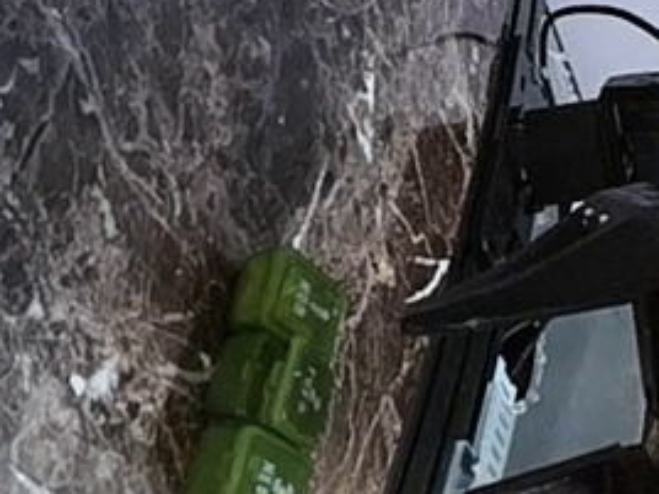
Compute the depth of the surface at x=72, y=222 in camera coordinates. It's roughly 221 millimeters from the lens.
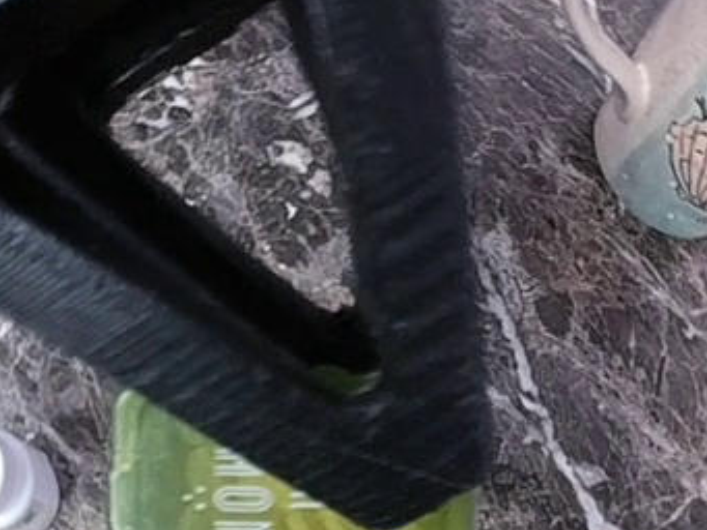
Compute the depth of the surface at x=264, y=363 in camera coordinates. It's roughly 62 millimeters from the lens.
